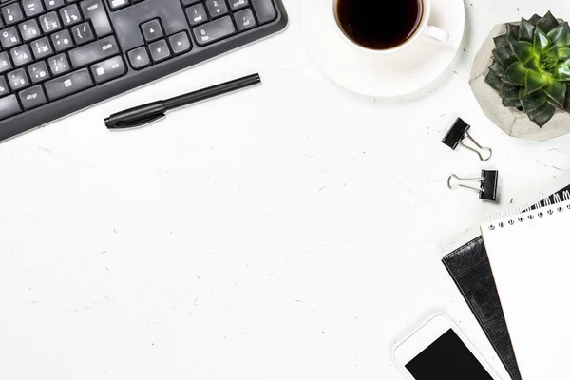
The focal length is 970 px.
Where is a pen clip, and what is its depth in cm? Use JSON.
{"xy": [140, 122], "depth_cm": 86.6}
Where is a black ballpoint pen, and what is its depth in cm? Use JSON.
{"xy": [175, 103], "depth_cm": 86.0}
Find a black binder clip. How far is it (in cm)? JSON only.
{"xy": [484, 182], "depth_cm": 85.4}
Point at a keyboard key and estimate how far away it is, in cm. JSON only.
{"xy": [94, 51], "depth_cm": 83.7}
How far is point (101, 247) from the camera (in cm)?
87.7
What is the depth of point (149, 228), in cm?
87.4
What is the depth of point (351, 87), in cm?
83.9
